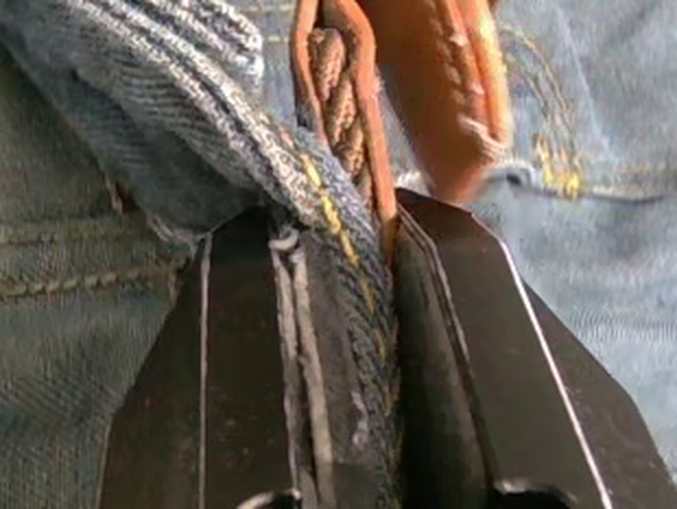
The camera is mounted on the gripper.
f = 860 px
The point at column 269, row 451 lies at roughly 59 millimetres from the camera.
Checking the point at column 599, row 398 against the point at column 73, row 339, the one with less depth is the point at column 599, row 398.
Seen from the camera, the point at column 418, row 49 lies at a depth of 90 millimetres.
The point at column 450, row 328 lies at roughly 68 millimetres from the camera.
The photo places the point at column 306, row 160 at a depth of 78 millimetres.
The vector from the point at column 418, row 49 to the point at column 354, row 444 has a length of 43 millimetres.
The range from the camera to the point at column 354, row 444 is 68 millimetres.
